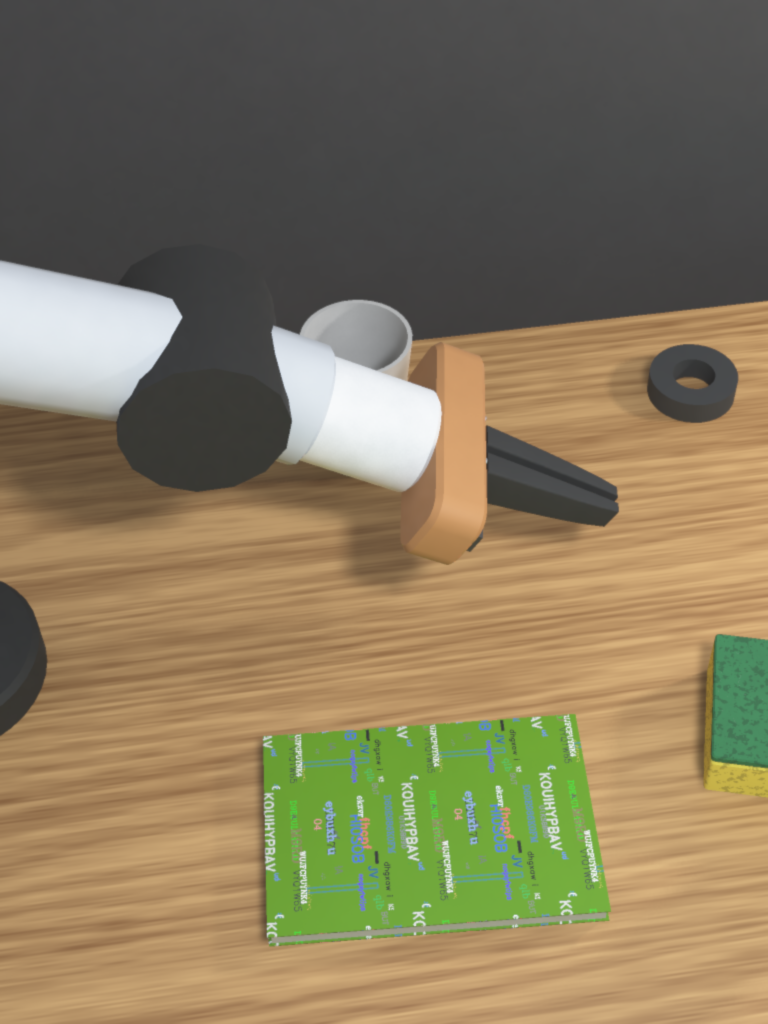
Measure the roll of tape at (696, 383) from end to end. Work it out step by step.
Real span ≈ 6.4 cm
Endpoints: (649, 374), (735, 392)
Apparent span = √((735 - 649)² + (392 - 374)²) = 88 px
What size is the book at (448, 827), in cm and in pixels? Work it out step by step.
Real span ≈ 19.6 cm
Endpoints: (265, 841), (593, 816)
Apparent span = √((593 - 265)² + (841 - 816)²) = 329 px
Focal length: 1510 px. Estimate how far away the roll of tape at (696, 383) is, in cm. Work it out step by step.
Distance = focal length · real span / apparent span = 1510 · 6.4 / 88 = 109.8 cm
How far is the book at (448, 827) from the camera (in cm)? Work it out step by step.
Distance = focal length · real span / apparent span = 1510 · 19.6 / 329 = 90.0 cm
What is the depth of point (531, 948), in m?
0.86
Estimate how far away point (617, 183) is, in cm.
138.4
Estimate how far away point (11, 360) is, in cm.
77.1
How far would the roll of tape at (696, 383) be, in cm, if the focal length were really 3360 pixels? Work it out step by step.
Distance = focal length · real span / apparent span = 3360 · 6.4 / 88 = 244.4 cm
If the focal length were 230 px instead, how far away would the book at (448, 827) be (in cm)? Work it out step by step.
Distance = focal length · real span / apparent span = 230 · 19.6 / 329 = 13.7 cm
